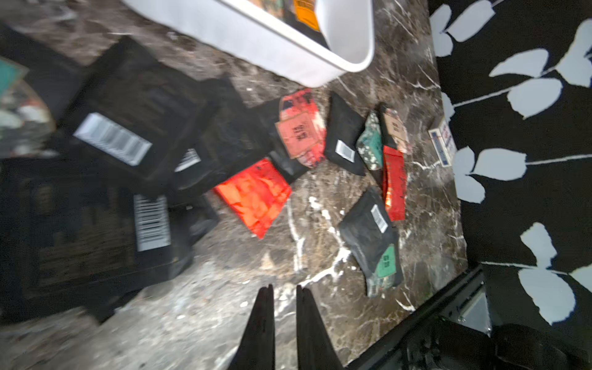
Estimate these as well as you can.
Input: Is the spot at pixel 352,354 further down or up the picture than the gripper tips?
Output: down
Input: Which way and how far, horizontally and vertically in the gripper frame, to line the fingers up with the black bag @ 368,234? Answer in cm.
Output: 10.1 right; 9.2 down
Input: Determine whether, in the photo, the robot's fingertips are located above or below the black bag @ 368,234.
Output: below
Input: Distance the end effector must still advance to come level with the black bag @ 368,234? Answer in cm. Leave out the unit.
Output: 14.7
